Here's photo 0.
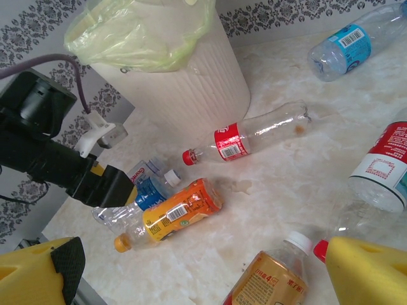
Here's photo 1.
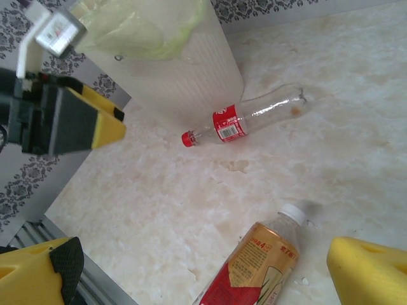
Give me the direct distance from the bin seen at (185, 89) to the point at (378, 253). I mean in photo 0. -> 0.386 m
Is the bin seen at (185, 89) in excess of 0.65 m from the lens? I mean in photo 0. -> no
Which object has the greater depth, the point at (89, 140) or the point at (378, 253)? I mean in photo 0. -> The point at (89, 140) is deeper.
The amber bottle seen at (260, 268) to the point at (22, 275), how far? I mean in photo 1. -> Best guess: 0.255 m.
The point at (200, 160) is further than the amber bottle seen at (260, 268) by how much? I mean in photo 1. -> Looks like 0.233 m.
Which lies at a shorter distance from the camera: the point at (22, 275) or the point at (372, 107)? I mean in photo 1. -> It looks like the point at (22, 275) is nearer.
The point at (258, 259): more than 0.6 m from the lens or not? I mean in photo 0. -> no
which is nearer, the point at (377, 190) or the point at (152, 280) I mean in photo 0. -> the point at (377, 190)
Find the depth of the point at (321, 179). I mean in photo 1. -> Roughly 0.363 m.
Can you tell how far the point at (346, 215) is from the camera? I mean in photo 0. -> I'd estimate 0.325 m.
